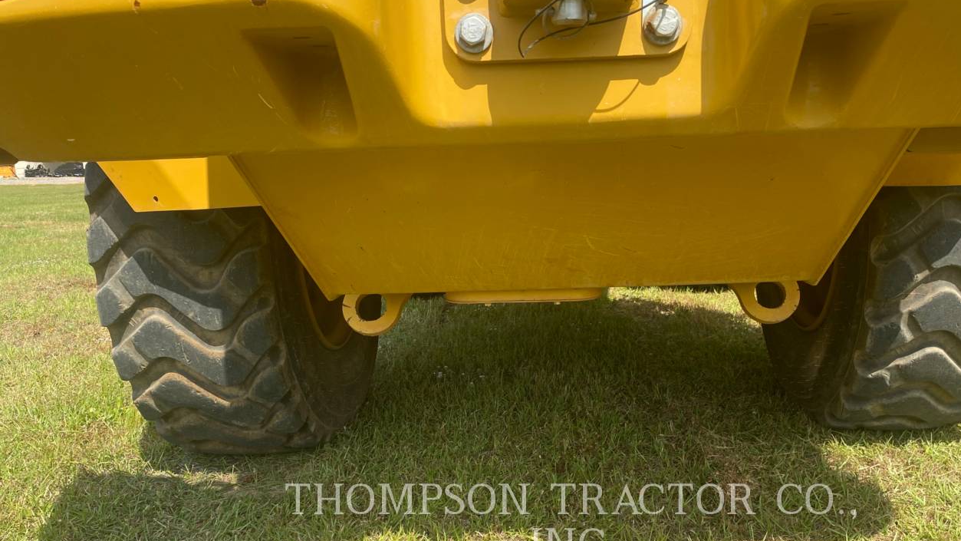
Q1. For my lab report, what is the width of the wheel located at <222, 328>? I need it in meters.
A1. 0.555 m

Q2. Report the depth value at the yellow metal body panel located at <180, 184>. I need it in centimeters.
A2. 181.8 cm

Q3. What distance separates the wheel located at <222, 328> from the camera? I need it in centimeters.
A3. 207.7 cm

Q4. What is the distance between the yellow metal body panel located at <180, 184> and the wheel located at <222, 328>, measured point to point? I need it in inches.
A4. 16.1 in

